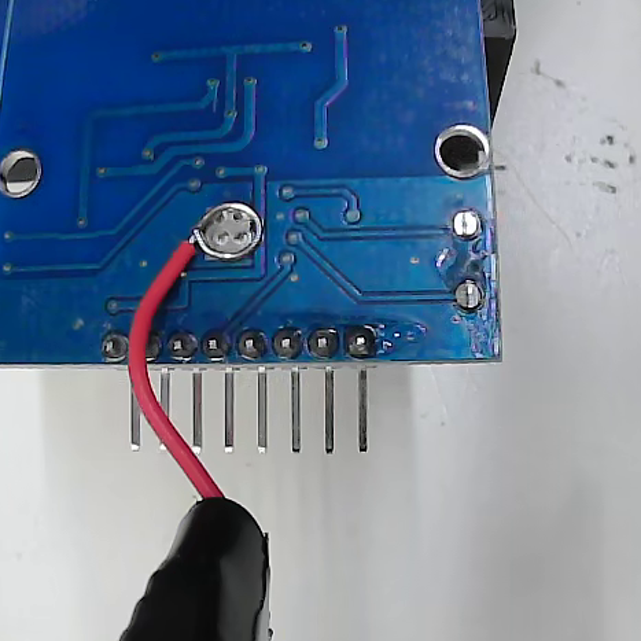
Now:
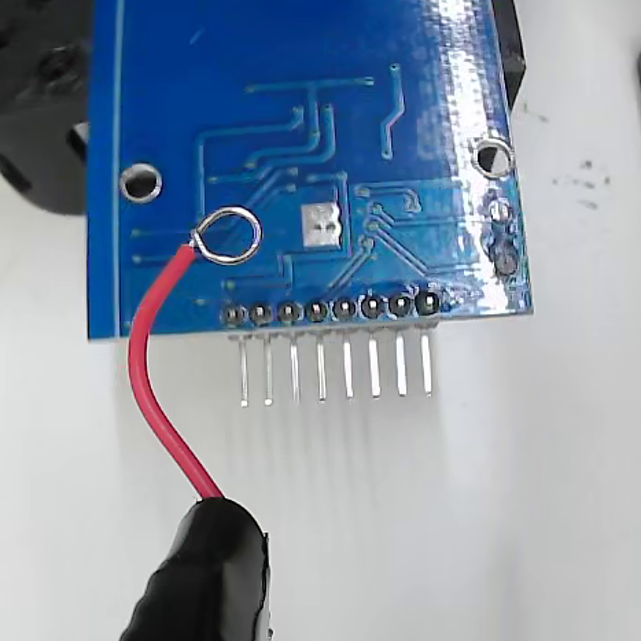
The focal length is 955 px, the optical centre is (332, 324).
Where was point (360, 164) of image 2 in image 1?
[285, 154]
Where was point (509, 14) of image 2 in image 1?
out of view
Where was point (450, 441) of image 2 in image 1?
[421, 467]
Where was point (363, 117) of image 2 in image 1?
[293, 93]
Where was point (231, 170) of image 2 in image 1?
[126, 161]
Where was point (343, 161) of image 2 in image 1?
[264, 151]
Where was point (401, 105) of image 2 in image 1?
[344, 78]
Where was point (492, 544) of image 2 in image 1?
[462, 589]
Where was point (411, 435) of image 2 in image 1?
[374, 458]
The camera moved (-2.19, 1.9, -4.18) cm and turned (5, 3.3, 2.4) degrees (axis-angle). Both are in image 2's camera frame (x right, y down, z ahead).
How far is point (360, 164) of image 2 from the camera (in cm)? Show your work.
Match in image 1: (285, 154)
Lens distortion: small
Without the rotation = (285, 154) rotated by (-5, -3.3, -2.4) degrees = (225, 242)
Disparity in x = 225 - 360 = -135 px
Pixels from centre = 225 - 332 = -107 px
Depth = (focal length * move right - pixels from centre * move ahead) / disparity = (955 * (-2.19) - (-107) * (-4.18)) / (-135) = (-2091.45 - 447.26) / (-135) = -2538.71 / (-135) = 18.8 cm
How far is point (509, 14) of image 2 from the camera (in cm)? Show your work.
Match in image 1: out of view, so can't triangulate
Depth ~ 19.7 cm
